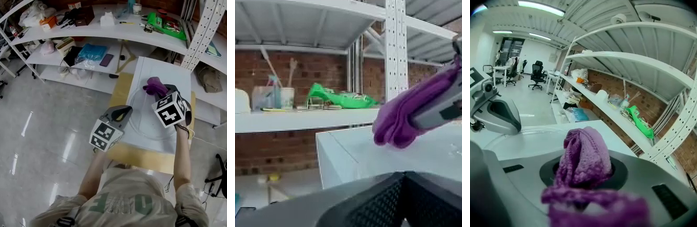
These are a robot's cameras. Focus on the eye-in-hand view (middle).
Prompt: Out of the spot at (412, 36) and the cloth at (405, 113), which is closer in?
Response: cloth at (405, 113)

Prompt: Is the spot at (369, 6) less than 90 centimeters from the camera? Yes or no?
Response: Yes.

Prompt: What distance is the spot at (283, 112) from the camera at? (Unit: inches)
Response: 20.2

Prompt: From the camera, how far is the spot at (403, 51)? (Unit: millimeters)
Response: 608

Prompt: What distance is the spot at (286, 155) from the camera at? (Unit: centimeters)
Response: 116.9

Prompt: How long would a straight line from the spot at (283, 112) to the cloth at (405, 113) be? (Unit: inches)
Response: 16.5

